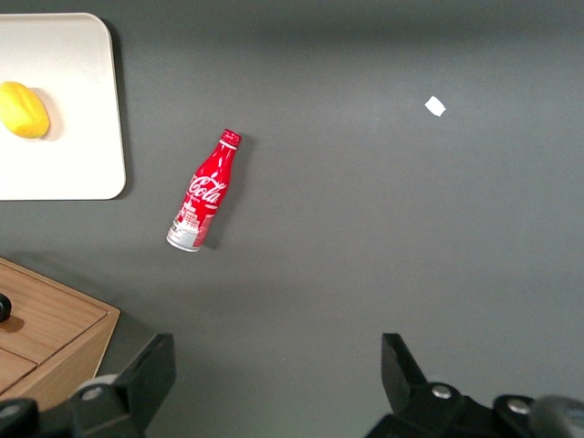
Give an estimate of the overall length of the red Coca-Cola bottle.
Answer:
The object referred to as the red Coca-Cola bottle is roughly 18.7 cm long.
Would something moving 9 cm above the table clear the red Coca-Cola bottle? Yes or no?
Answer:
yes
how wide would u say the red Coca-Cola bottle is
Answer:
Measured across, the red Coca-Cola bottle comes to 5.1 cm.
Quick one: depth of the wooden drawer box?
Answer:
In this image, the depth of the wooden drawer box is roughly 47.4 cm.
